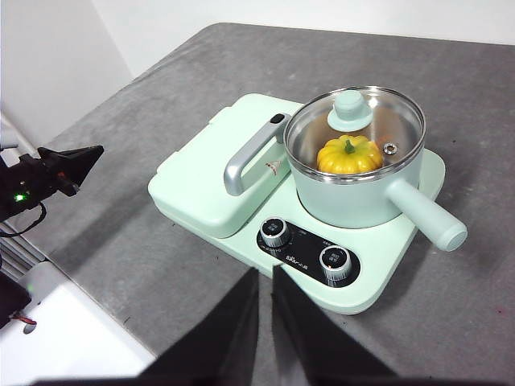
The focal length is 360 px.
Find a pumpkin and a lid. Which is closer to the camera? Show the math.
Pumpkin: at (350, 157), depth ~ 43.9 cm
Lid: at (355, 121), depth ~ 39.4 cm
Depths: 39.4 < 43.9
Answer: lid
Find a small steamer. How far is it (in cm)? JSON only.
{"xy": [355, 201], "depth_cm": 39.4}
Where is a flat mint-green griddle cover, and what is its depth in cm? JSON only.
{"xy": [208, 172], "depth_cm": 51.3}
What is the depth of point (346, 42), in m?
0.840
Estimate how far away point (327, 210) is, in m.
0.426
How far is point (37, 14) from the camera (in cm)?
129.2
